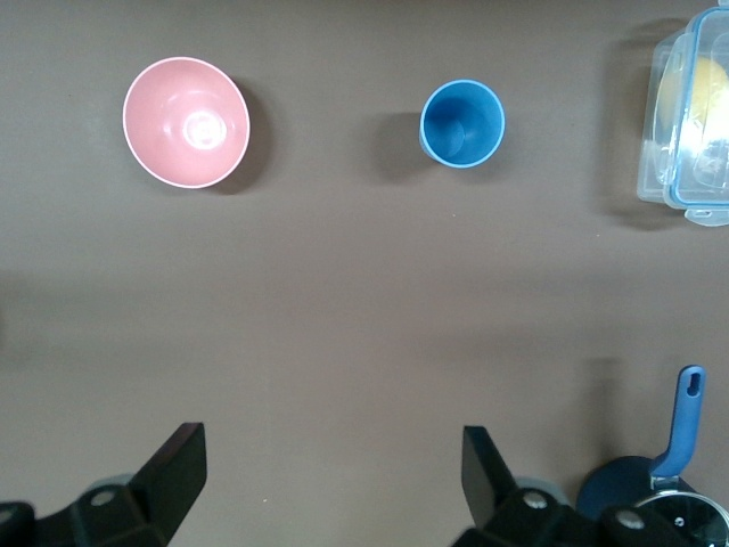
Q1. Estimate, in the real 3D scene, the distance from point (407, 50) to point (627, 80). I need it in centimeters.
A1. about 26.9 cm

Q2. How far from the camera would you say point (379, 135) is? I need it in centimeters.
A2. about 53.2 cm

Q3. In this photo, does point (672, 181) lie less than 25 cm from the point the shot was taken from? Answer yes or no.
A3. no

